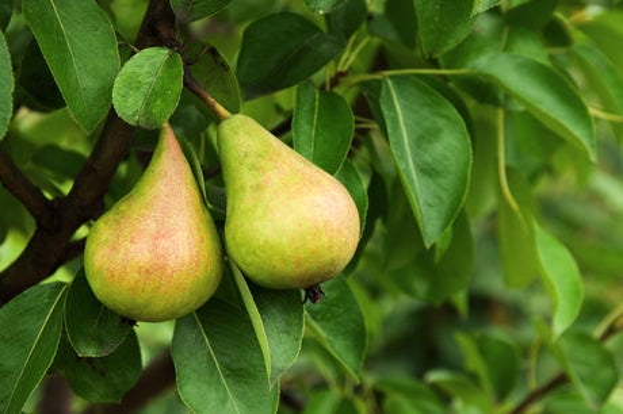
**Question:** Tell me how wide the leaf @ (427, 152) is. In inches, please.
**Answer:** 1.5 inches wide.

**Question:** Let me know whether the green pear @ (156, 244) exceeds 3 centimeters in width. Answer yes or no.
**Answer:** Yes

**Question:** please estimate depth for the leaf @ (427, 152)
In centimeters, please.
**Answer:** Looks like 66.9 centimeters.

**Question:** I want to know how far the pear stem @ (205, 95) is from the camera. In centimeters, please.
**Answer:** It's about 61.1 centimeters away.

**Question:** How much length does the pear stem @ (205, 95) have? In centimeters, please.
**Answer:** Roughly 3.2 centimeters at its longest.

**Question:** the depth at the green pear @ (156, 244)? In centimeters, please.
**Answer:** The green pear @ (156, 244) sits about 56.4 centimeters away.

